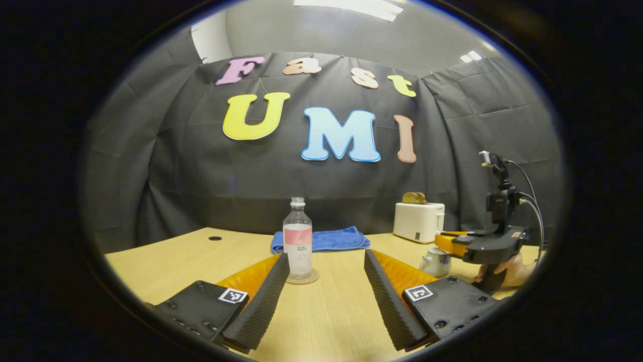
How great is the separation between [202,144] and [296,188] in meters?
0.572

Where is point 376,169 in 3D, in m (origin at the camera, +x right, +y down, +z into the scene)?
(0.251, -0.079, 0.732)

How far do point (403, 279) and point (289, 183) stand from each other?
2.082 ft

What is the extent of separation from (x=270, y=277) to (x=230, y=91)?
1.065 meters

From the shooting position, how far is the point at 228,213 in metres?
0.637

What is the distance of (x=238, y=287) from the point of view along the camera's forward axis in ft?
0.238

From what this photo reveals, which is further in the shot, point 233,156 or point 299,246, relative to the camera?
point 233,156

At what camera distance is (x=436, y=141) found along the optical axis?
81.9 centimetres

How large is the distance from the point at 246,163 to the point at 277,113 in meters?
0.316

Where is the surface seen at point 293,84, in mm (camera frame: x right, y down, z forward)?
(-171, -644, 745)

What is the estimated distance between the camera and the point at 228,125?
0.665 m

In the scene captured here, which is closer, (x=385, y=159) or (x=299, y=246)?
(x=299, y=246)

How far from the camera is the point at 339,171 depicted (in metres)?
0.706

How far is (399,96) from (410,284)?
3.716 feet

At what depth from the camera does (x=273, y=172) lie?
26.53 inches

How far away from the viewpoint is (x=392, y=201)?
736 mm

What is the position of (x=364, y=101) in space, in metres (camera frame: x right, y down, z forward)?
(0.231, -0.524, 0.775)

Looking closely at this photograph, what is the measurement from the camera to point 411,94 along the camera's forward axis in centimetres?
85.2

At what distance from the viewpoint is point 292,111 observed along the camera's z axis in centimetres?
71.4

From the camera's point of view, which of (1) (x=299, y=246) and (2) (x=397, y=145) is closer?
(1) (x=299, y=246)

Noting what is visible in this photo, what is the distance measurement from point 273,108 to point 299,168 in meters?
0.382
